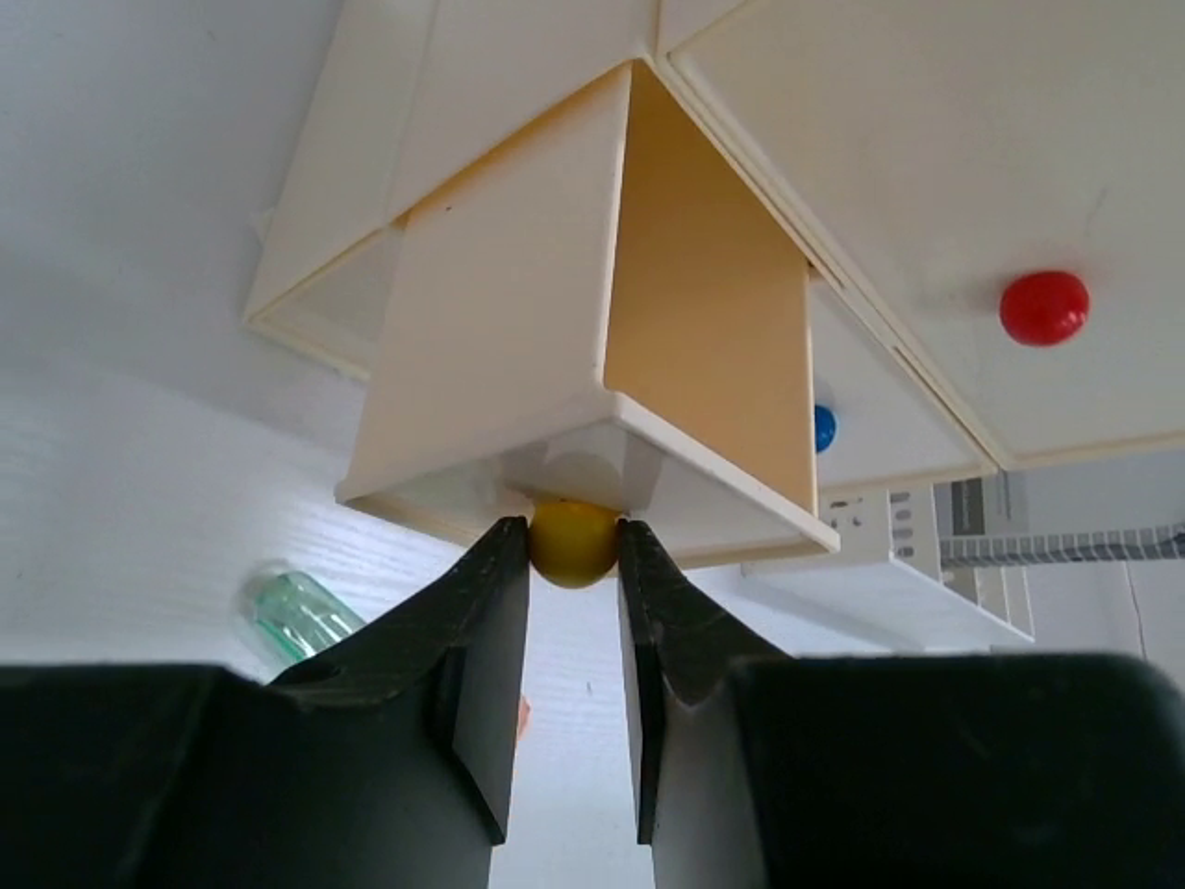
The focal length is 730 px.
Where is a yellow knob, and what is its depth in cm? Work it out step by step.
Position in the image: (574, 536)
Endpoints: (571, 588), (574, 503)
Apparent span = √((574 - 571)² + (588 - 503)²) = 85 px
Real span ≈ 1.8 cm
Depth = focal length · real span / apparent span = 730 · 1.8 / 85 = 15.5 cm
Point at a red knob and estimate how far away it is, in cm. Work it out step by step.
Position in the image: (1047, 304)
Endpoints: (1045, 271), (1045, 345)
Apparent span = 345 - 271 = 74 px
Real span ≈ 1.8 cm
Depth = focal length · real span / apparent span = 730 · 1.8 / 74 = 17.8 cm
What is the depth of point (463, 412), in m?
0.128
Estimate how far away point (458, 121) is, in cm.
16.2
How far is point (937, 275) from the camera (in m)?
0.177
